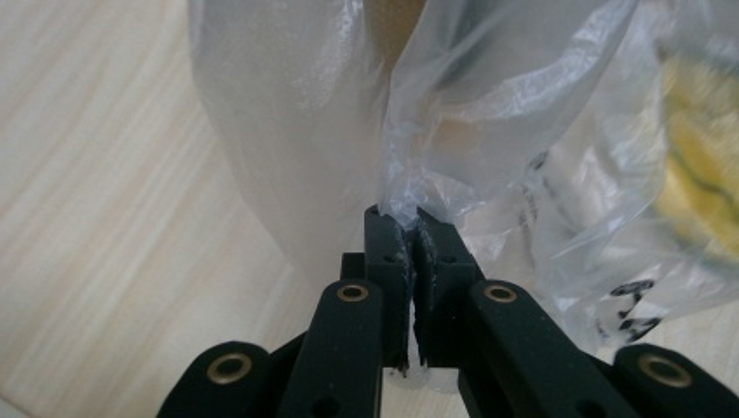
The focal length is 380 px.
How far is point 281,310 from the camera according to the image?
159mm

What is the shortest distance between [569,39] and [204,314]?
192 millimetres

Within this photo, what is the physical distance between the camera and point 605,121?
0.17 meters

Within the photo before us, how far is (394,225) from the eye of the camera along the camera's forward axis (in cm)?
9.7

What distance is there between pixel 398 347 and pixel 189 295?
118 millimetres

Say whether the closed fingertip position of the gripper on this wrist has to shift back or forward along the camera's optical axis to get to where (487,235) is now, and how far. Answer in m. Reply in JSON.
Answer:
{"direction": "forward", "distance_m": 0.048}

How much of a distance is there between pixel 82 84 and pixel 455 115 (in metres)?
0.20

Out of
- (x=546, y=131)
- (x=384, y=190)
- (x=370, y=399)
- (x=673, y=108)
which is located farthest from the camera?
(x=673, y=108)

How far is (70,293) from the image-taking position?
0.17m

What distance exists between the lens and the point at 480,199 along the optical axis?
13.2 centimetres

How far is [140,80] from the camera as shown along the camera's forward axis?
0.657ft

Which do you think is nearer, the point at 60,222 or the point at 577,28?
the point at 577,28

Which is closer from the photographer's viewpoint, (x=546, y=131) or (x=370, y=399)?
(x=370, y=399)

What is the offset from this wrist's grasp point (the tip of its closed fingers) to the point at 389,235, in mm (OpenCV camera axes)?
(-5, -1, -22)

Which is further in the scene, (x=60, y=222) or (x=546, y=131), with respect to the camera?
(x=60, y=222)

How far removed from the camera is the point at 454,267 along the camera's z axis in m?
0.08

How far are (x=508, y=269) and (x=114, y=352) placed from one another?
169mm

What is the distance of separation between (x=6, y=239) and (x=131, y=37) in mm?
122

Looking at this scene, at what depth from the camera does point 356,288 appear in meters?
0.07

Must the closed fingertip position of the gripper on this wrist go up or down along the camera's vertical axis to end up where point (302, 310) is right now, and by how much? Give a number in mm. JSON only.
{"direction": "down", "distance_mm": 35}

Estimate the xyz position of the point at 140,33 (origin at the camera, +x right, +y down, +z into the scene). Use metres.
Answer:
(-0.129, -0.099, 0.211)

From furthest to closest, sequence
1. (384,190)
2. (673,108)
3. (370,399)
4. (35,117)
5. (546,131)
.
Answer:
(35,117) → (673,108) → (546,131) → (384,190) → (370,399)

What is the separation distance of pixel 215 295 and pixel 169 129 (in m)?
0.09

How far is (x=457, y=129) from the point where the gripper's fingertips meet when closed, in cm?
4.4

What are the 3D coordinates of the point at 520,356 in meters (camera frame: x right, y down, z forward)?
(0.022, 0.022, 0.056)

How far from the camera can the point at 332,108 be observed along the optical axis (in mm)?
185

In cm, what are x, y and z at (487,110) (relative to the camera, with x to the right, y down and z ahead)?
(4.2, -3.6, 13.6)
